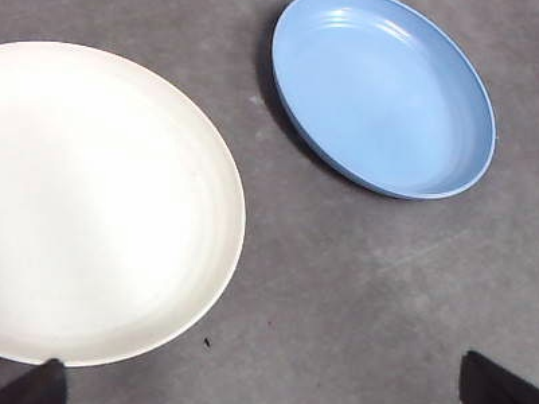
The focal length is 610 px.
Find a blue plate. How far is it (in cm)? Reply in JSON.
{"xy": [379, 89], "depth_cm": 50.4}
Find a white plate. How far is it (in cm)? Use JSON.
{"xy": [54, 197], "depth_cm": 35.9}
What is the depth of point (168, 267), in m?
0.369
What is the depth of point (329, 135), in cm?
45.8
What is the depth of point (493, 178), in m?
0.520
